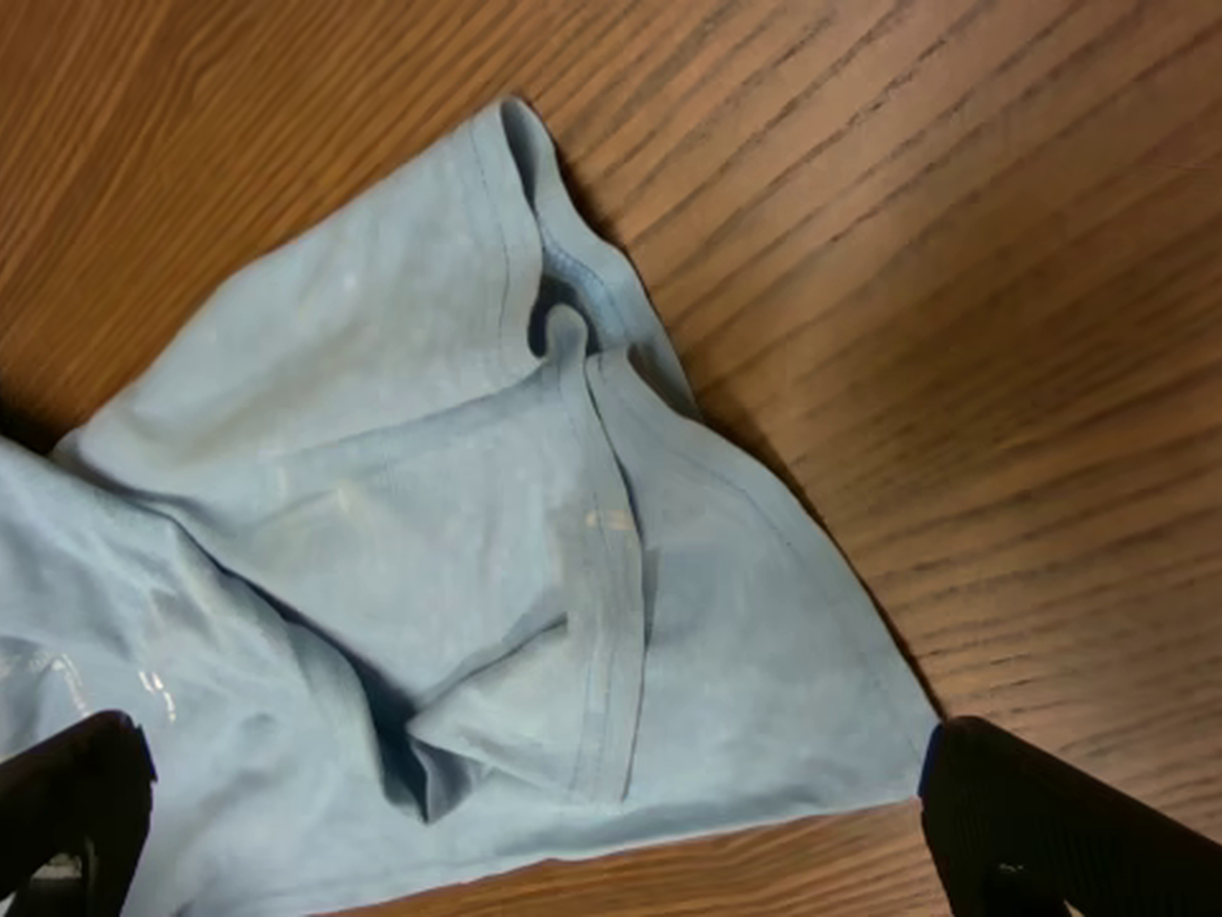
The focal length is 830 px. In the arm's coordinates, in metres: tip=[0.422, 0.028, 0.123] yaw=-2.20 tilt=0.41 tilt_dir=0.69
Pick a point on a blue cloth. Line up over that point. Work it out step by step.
Blue cloth: at (472, 622)
Spot straight below the gripper: (732, 448)
Offset right in the picture ≈ -0.071 m
Offset up in the picture ≈ -0.063 m
Picture right, in the arm's axes = (cos(yaw), sin(yaw)) = (cos(-2.20), sin(-2.20)) = (-0.589, -0.808)
Picture up, in the arm's axes = (-sin(yaw), cos(yaw)) = (0.808, -0.589)
Move = offset right × picture right + offset up × picture up = -0.071 × (-0.589, -0.808) + (-0.063) × (0.808, -0.589) = (-0.009, 0.094) m
Goal = tip + move = (0.422, 0.028) + (-0.009, 0.094) = (0.413, 0.122) m
Length of the move = √((-0.009)² + 0.094²) = 0.094 m
Lined up before the move (within 0.02 m)? 0.094 ≥ 0.02, so no
